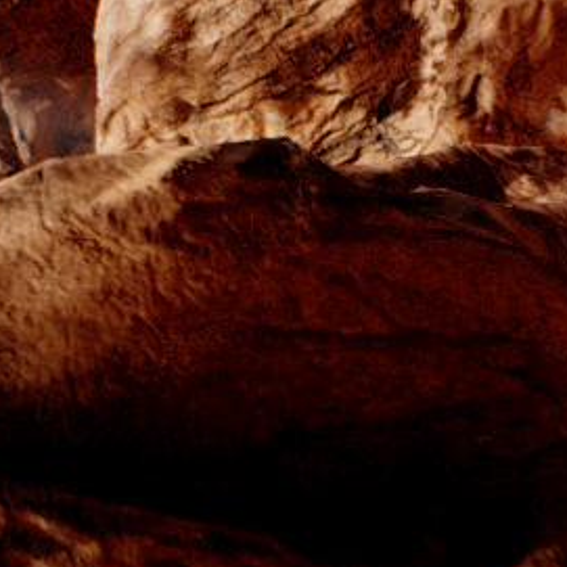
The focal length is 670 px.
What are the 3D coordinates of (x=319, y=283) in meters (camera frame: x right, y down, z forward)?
(0.27, 0.02, 4.88)

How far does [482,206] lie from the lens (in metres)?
7.55

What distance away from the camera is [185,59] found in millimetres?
31234

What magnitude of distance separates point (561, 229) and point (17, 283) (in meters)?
6.41

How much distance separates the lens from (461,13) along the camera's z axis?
28954 millimetres

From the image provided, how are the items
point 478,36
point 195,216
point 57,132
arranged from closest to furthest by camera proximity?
point 195,216 → point 478,36 → point 57,132

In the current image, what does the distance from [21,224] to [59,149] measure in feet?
160

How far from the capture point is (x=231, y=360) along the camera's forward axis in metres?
4.57

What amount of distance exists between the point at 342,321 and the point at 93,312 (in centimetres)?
174

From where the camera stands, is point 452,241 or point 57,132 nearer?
point 452,241

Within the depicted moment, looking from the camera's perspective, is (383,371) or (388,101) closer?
(383,371)

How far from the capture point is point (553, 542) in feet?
14.7

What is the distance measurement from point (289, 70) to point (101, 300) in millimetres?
27277

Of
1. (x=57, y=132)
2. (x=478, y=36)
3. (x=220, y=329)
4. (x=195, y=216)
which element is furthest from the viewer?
(x=57, y=132)

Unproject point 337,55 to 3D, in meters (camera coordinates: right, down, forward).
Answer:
(2.41, -9.52, 29.88)

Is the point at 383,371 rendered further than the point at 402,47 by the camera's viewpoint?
No

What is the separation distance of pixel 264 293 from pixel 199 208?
82 cm

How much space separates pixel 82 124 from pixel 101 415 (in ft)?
161

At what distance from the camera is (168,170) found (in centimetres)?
526

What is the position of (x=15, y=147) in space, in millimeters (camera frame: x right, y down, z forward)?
(-19852, -9797, 52577)

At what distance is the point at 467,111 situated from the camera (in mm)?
28840

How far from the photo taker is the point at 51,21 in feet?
164

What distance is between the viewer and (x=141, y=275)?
15.7 ft
